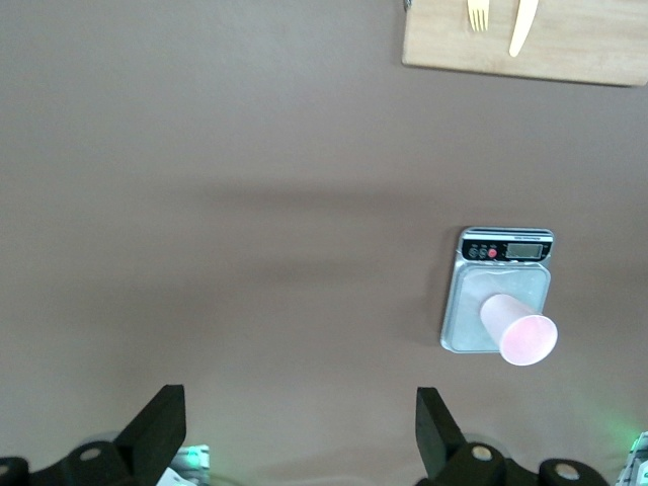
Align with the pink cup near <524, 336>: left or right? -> right
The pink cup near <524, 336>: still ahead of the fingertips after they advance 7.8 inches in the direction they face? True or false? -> true
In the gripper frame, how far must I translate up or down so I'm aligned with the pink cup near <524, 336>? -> 3.2 inches down
